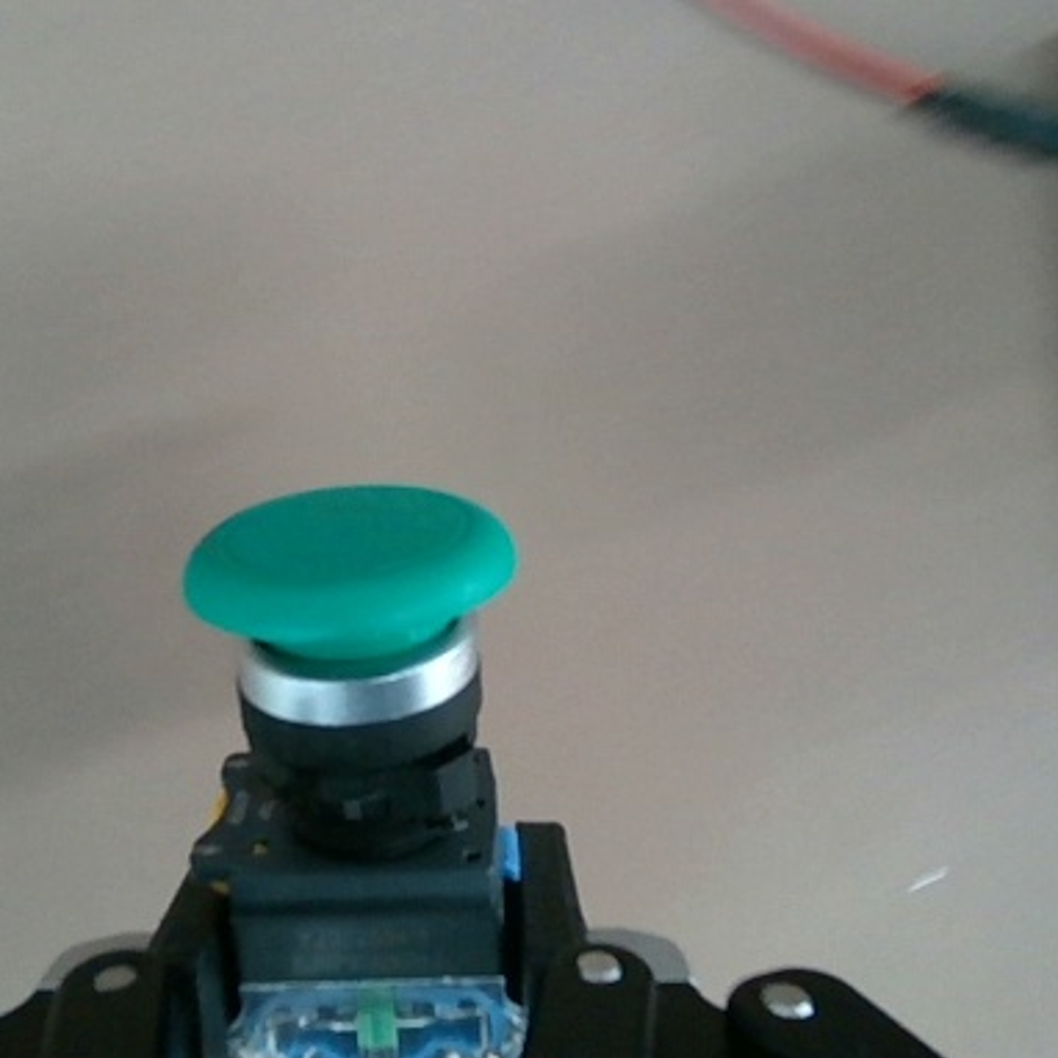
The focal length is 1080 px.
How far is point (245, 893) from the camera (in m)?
0.126
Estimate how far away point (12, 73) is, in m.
0.228
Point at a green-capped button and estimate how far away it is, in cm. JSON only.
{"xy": [330, 574], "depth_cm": 12.7}
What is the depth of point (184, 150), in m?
0.240
